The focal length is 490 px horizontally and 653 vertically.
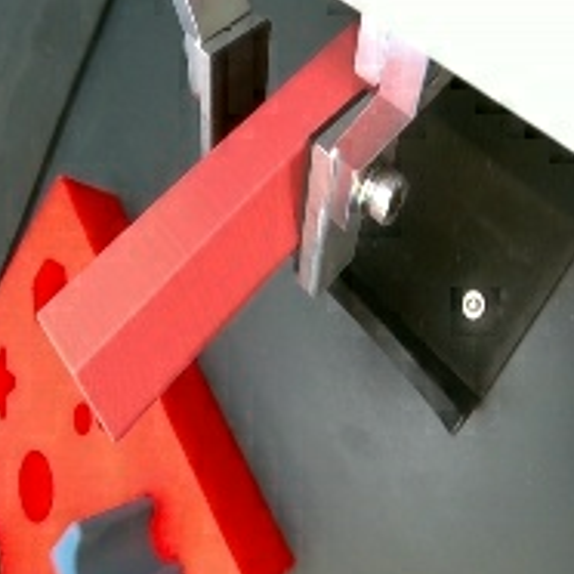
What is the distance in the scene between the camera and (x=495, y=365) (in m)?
0.229

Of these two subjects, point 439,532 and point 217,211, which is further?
point 439,532

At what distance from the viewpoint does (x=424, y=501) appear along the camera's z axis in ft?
0.805

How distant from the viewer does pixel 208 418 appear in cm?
28.4

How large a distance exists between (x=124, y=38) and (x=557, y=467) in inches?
13.36

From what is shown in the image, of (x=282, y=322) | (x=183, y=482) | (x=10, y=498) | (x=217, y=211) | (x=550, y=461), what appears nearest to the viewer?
(x=217, y=211)

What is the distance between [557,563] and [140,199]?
0.949 ft

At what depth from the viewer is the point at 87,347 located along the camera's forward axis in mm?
106

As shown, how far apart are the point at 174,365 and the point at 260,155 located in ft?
0.162

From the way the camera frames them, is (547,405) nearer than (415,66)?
No

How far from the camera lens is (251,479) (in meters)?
0.283

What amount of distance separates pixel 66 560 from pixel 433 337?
0.632 ft

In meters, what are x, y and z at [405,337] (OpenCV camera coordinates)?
(0.052, 0.017, 0.217)

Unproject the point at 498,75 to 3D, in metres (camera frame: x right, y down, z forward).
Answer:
(0.030, -0.023, 0.073)

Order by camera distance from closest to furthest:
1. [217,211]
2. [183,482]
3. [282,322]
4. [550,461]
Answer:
[217,211] → [550,461] → [183,482] → [282,322]

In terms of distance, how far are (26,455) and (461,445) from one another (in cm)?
26.8

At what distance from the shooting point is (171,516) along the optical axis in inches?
9.85

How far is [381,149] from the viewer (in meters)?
0.119

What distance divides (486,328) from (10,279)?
11.81 inches

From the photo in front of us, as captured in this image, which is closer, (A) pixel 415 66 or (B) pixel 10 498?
(A) pixel 415 66

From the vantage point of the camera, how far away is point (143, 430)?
0.262 meters

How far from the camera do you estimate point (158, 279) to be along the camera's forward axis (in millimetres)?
115

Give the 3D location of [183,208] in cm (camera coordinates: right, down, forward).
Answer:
(-2.7, -1.6, 12.7)
